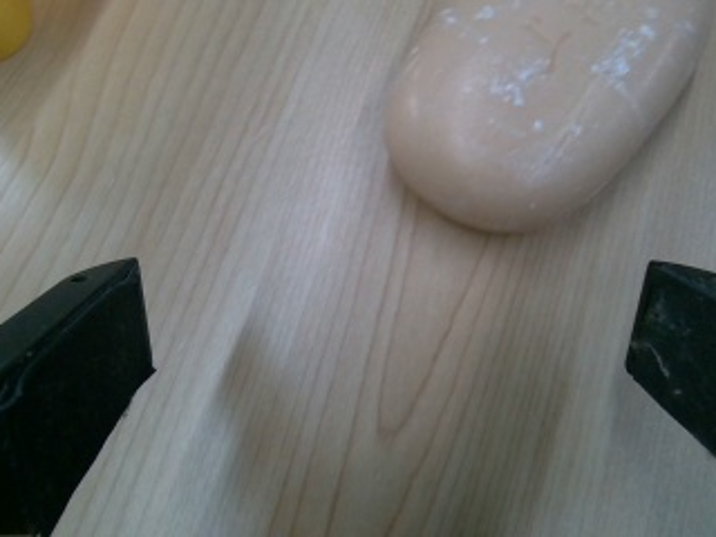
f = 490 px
Question: Has the spot at (21, 345) got more than 0.04 meters of space between it and the camera?
1. No 2. Yes
Answer: 2. Yes

Question: What's the depth to the soap @ (540, 106)?
1. 0.108 meters 2. 0.052 meters 3. 0.222 meters 4. 0.026 meters
Answer: 1. 0.108 meters

Question: Give me the range from the camera to the spot at (30, 287).
1. 0.131 meters 2. 0.261 meters 3. 0.065 meters 4. 0.033 meters
Answer: 1. 0.131 meters

Question: How far is the spot at (551, 359) away from the soap @ (540, 106)?
1. 0.058 meters 2. 0.104 meters 3. 0.183 meters 4. 0.325 meters
Answer: 1. 0.058 meters

